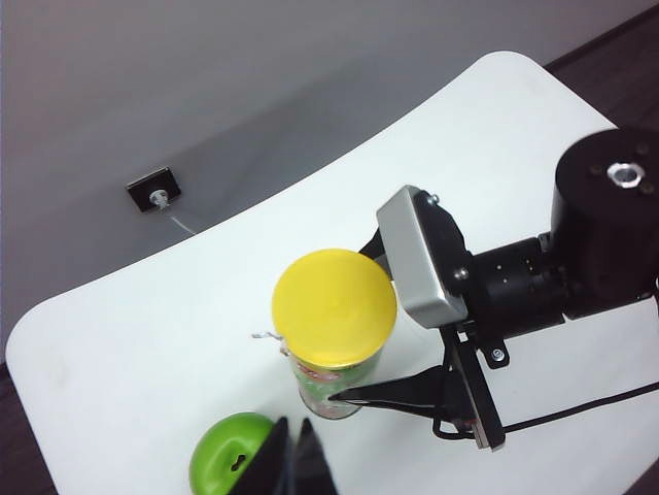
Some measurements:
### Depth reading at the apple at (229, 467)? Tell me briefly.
Looks like 13.8 inches.

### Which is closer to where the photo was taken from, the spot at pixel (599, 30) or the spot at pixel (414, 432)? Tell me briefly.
The spot at pixel (414, 432) is closest.

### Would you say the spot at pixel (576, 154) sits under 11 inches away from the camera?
yes

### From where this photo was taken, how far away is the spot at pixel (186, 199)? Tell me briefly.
39.8 inches, roughly.

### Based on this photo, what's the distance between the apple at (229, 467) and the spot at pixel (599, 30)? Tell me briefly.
Close to 71.5 inches.

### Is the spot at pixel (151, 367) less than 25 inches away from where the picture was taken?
yes

